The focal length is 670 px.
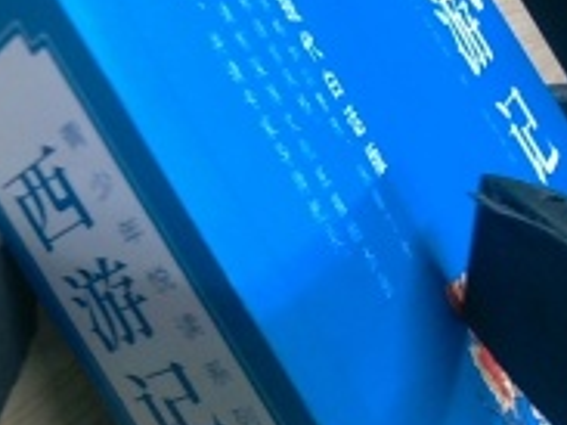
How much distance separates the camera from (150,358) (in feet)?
0.229

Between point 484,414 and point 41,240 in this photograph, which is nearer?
point 41,240

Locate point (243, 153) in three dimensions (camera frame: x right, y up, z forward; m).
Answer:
(-0.005, 0.006, 0.072)

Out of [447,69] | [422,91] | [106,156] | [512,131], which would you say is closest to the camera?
[106,156]

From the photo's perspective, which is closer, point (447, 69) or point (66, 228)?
point (66, 228)

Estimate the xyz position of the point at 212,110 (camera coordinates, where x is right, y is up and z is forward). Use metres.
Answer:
(-0.008, 0.011, 0.070)

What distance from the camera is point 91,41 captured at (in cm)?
6.0

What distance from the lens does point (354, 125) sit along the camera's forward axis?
9.5cm

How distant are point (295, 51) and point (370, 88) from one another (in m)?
0.018

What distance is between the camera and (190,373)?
0.069 m

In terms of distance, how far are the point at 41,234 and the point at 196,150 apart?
0.019 m

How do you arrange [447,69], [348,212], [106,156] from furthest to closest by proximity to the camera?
1. [447,69]
2. [348,212]
3. [106,156]

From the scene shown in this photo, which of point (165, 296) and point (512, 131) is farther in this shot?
point (512, 131)

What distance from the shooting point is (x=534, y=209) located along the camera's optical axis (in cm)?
8.5

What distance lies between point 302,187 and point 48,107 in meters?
0.030

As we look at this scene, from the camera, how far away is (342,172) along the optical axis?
3.42 inches

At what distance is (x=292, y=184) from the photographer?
0.253ft

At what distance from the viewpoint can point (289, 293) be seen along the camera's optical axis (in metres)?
0.069

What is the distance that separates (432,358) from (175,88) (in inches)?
1.79

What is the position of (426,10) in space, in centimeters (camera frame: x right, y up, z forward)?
(3.0, 4.4, 15.0)

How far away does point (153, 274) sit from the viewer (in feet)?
0.215

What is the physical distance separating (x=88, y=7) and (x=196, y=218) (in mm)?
23
